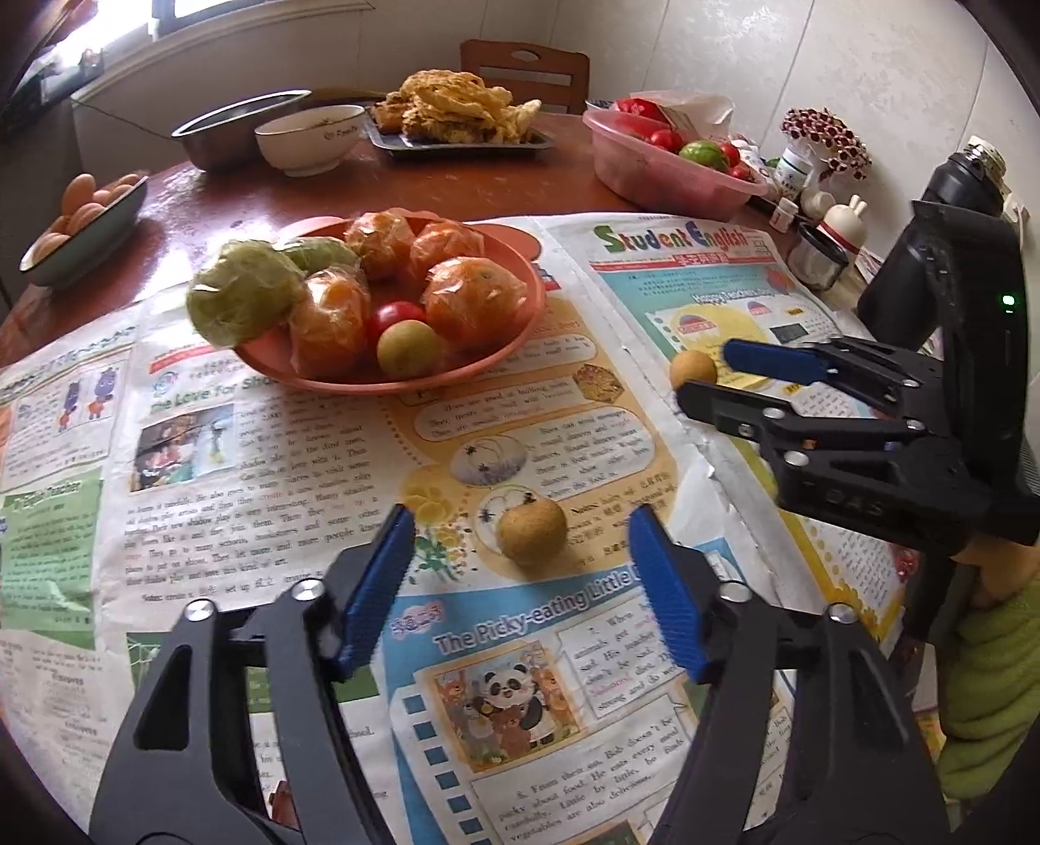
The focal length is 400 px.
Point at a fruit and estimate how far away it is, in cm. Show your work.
Pixel: (409, 347)
Opposite edges: (376, 354), (441, 343)
Apparent size = sqrt((441 - 376)^2 + (354 - 343)^2) = 66 px
Physical size: about 2.5 cm
Distance = focal length * physical size / apparent size = 400 * 2.5 / 66 = 15.2 cm
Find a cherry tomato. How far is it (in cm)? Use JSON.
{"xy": [395, 312], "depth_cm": 15.9}
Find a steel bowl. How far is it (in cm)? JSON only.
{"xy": [236, 147], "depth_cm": 28.6}
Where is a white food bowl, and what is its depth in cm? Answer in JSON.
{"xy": [309, 142], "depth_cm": 26.1}
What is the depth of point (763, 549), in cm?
15.1
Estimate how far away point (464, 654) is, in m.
0.113
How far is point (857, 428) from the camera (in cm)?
10.3
